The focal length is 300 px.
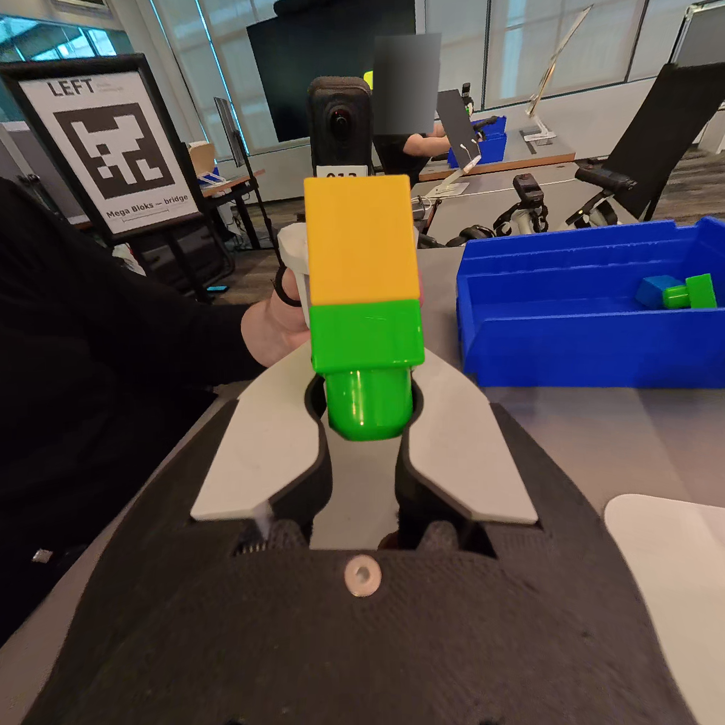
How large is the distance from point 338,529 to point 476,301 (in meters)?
0.389

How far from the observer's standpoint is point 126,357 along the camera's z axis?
0.345 m

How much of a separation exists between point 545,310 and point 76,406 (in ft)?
1.879

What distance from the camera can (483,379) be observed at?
349 millimetres

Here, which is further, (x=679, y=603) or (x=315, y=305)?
(x=679, y=603)

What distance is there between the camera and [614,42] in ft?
11.008

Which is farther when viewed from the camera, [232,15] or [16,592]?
[232,15]

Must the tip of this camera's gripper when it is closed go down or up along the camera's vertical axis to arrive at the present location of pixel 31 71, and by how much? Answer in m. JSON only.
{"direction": "up", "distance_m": 0.513}

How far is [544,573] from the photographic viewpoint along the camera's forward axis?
0.054 m

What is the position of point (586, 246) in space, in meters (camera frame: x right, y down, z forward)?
(0.305, -0.158, 0.415)

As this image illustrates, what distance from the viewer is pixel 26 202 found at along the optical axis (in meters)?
0.279

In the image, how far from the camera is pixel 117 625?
48 millimetres

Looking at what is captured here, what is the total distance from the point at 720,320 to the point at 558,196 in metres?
1.125

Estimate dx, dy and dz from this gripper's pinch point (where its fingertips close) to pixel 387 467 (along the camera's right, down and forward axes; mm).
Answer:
(24, 110, 154)

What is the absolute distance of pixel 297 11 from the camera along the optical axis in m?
2.855

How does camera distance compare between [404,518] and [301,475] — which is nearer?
[301,475]

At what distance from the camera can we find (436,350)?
0.424 metres

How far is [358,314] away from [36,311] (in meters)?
0.340

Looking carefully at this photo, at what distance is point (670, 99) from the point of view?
90.5cm

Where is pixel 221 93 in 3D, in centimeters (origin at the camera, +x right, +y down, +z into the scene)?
(-214.0, -408.8, 461.5)

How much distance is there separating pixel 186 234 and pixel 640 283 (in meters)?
1.899

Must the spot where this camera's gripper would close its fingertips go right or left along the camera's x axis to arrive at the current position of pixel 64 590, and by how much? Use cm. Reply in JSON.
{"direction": "left", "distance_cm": 25.6}

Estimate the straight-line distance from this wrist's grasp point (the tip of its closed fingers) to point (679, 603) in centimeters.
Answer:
25.5

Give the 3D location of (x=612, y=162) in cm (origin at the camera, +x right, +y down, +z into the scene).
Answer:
(91.6, -73.1, 111.4)

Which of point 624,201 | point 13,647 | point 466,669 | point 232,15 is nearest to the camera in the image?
point 466,669

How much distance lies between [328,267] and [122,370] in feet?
1.222

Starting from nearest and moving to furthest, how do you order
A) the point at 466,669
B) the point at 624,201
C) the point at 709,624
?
the point at 466,669
the point at 709,624
the point at 624,201
